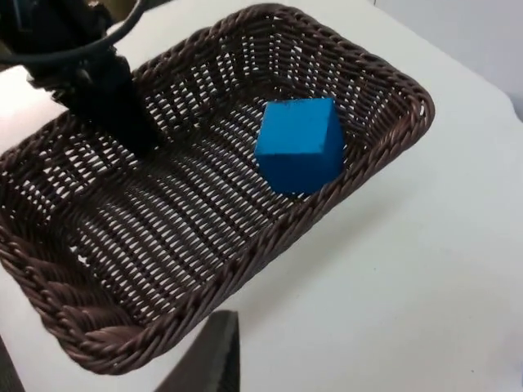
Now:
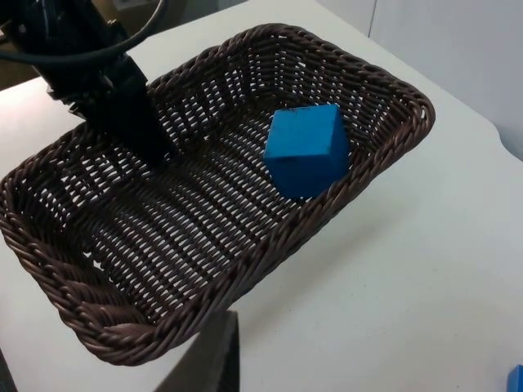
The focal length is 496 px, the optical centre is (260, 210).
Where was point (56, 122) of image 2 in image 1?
[50, 108]
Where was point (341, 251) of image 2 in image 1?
[342, 237]
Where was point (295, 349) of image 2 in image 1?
[295, 338]
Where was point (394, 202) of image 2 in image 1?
[396, 185]
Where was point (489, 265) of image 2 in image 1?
[495, 249]
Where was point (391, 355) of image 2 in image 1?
[392, 344]
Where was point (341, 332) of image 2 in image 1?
[342, 321]
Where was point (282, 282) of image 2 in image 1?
[281, 270]
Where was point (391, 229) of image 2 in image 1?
[393, 213]
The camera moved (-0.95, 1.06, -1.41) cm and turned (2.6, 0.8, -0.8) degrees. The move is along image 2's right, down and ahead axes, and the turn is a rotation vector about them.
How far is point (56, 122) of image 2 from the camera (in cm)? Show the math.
Same point in image 1: (50, 108)
Lens distortion: small
With the camera's turn undone = (50, 108) rotated by (-2.6, -0.8, 0.8) degrees = (45, 128)
Disparity in x = 45 − 56 = -11 px
Pixels from centre = 45 − 260 = -215 px
Depth = (focal length × move right − pixels from centre × move ahead) ÷ disparity = (496 × (-0.95) − (-215) × (-1.41)) ÷ (-11) = (-471.2 − 303.15) ÷ (-11) = -774.35 ÷ (-11) = 70.4 cm
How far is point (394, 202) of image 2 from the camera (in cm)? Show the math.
Same point in image 1: (396, 185)
Lens distortion: small
With the camera's turn undone = (396, 185) rotated by (-2.6, -0.8, 0.8) degrees = (389, 209)
Disparity in y = 209 − 202 = 7 px, too small to triangulate
Estimated depth ≈ 63.1 cm
